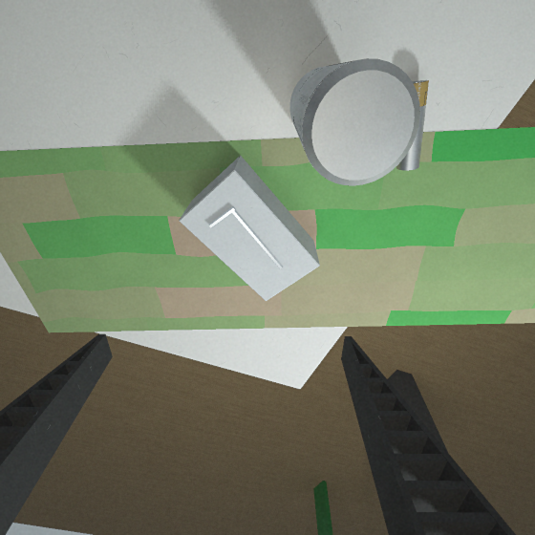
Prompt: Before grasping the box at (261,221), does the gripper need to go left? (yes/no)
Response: No.

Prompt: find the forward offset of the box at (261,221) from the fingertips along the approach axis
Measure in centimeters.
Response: 13.8 centimeters.

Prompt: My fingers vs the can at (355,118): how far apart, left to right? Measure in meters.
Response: Right: 0.057 meters.

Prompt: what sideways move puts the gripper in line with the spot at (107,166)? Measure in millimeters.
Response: Left: 131 millimeters.

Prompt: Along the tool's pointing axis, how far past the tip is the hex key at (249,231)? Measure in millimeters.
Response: 135 millimeters.

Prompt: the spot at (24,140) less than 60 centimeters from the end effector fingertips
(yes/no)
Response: Yes.

